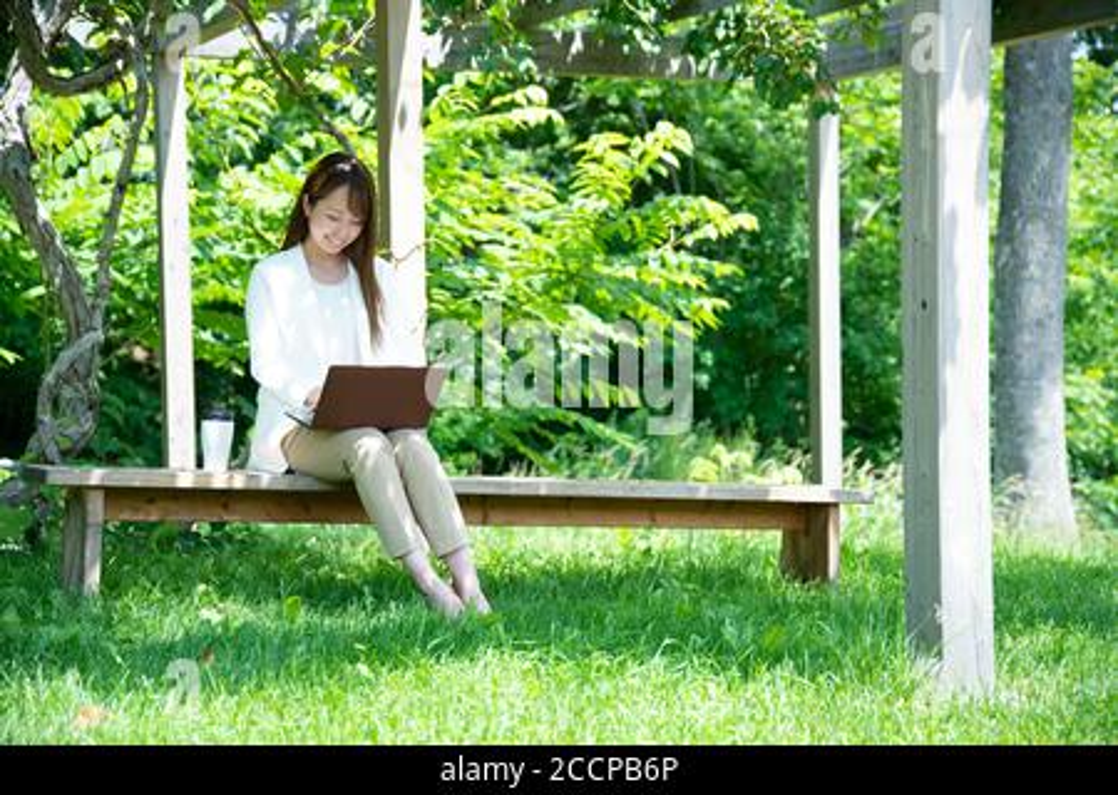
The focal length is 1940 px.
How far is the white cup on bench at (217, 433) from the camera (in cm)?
578.5
